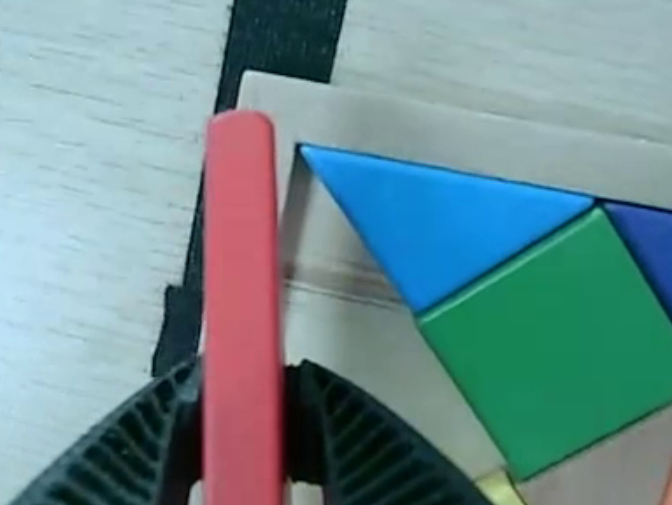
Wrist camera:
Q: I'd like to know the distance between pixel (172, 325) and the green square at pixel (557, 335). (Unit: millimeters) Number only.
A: 70
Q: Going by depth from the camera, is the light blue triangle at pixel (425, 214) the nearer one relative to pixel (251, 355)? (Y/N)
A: N
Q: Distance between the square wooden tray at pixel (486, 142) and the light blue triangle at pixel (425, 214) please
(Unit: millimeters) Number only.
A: 16
